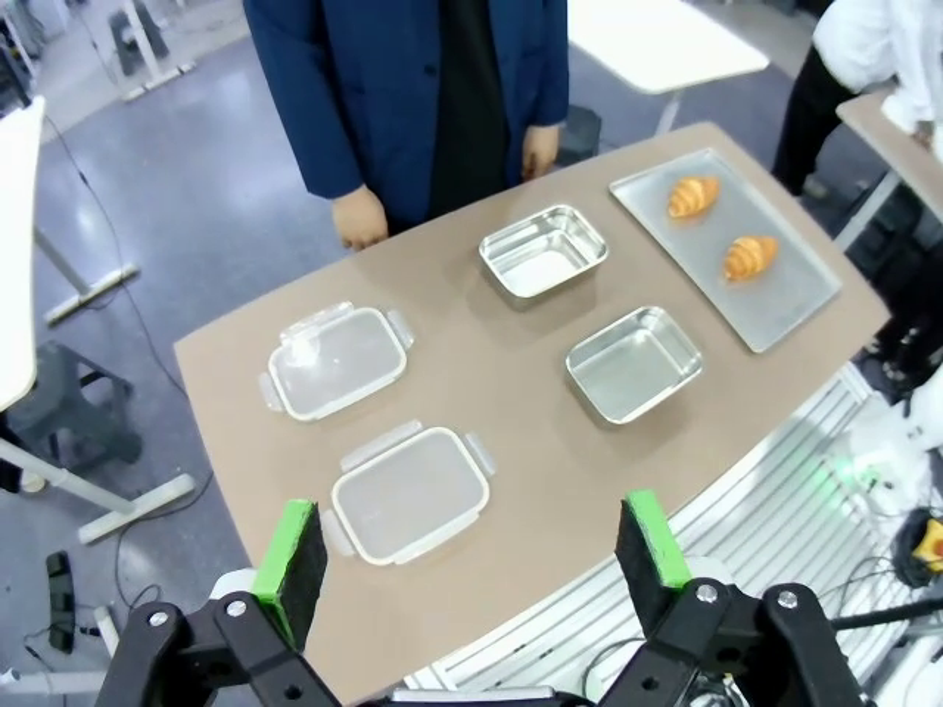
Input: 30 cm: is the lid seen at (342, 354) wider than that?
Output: No
